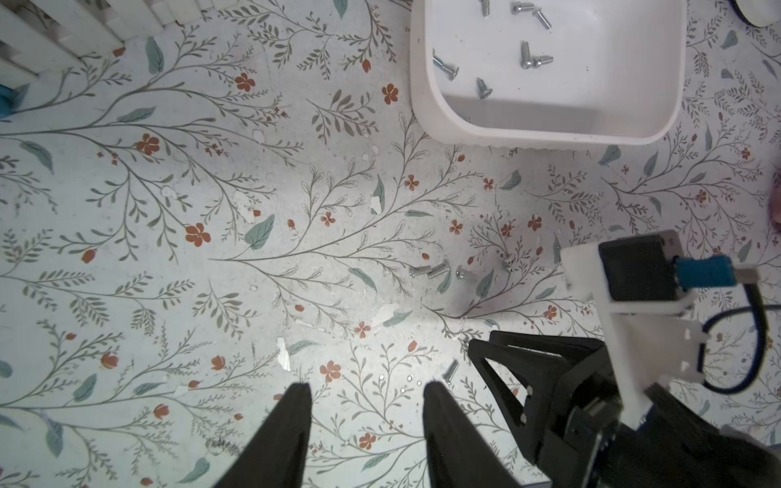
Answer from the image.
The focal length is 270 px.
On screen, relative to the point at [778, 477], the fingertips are higher.
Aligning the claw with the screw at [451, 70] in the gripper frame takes 7 centimeters right and 11 centimeters up.
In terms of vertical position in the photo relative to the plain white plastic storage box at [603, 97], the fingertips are further down.
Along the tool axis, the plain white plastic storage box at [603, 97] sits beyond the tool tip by 26 centimeters.
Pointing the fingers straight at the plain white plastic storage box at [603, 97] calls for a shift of 25 centimeters right and 9 centimeters up.
